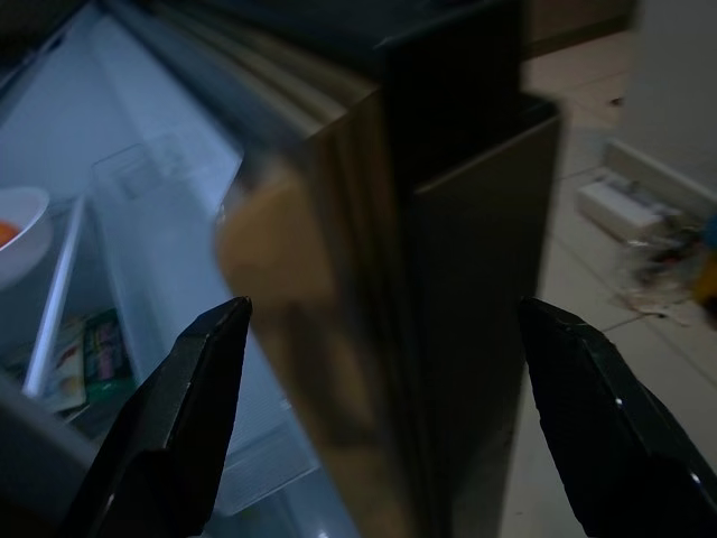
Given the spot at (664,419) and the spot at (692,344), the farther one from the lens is the spot at (692,344).
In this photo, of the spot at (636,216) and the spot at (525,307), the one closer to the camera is the spot at (525,307).
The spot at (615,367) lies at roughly 3.1 inches from the camera.
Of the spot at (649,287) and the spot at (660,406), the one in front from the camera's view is the spot at (660,406).
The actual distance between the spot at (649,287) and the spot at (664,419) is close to 44.9 inches.
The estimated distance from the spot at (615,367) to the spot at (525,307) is 1.0 inches.
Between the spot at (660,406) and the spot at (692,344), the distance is 43.9 inches.
